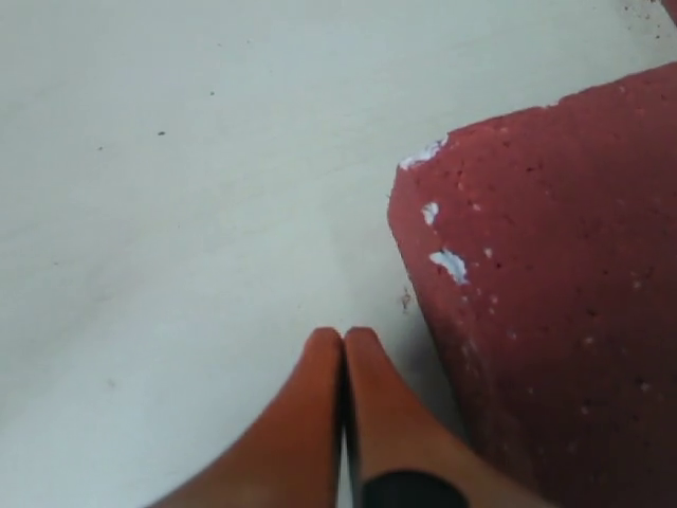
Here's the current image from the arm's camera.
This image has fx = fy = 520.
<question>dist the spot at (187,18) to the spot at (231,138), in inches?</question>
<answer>That's roughly 2.2 inches.</answer>
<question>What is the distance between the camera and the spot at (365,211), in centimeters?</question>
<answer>About 18.1 centimeters from the camera.</answer>
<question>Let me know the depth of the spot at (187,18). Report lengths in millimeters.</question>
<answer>207 millimeters.</answer>
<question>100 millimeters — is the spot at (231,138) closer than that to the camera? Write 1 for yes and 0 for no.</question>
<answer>0</answer>
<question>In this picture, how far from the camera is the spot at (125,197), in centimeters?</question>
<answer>Looks like 18.3 centimeters.</answer>
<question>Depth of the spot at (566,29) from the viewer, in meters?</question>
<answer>Looks like 0.204 meters.</answer>
